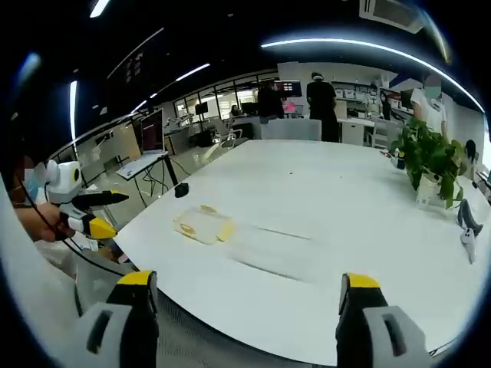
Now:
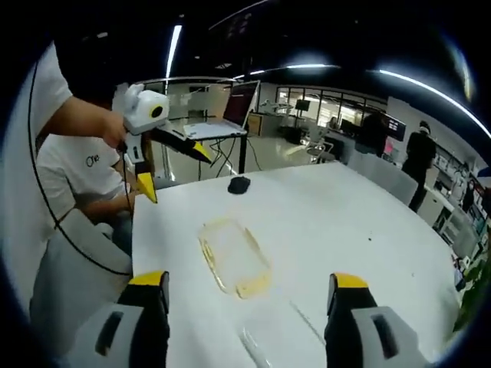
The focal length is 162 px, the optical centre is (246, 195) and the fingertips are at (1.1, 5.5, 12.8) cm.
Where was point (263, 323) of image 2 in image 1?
[246, 246]
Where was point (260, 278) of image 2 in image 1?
[228, 226]
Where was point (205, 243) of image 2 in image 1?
[182, 225]
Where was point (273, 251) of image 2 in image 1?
[227, 210]
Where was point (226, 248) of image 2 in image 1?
[196, 223]
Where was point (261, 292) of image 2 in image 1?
[234, 232]
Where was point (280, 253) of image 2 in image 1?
[232, 208]
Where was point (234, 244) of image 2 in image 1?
[199, 219]
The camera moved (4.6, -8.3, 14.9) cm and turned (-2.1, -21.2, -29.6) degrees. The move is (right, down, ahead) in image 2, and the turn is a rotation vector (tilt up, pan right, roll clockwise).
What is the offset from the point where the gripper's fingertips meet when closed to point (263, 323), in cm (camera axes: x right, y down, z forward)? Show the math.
Same point in image 1: (246, 246)
Lens distortion: too large to triangulate
Depth by eye ≈ 20.0 cm
Right of the camera ≈ 2.8 cm
Down from the camera ≈ 20.8 cm
Offset = (right, down, depth) − fingertips = (2.8, 20.8, 20.0) − (1.1, 5.5, 12.8) = (1.7, 15.3, 7.2) cm
Between the fingers? no
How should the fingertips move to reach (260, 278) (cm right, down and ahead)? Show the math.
Same point in image 1: (228, 226)
Lens distortion: too large to triangulate
Depth by eye ≈ 27.7 cm
Right of the camera ≈ 2.8 cm
Down from the camera ≈ 15.8 cm
Offset = (right, down, depth) − fingertips = (2.8, 15.8, 27.7) − (1.1, 5.5, 12.8) = (1.7, 10.3, 14.9) cm
Between the fingers? no
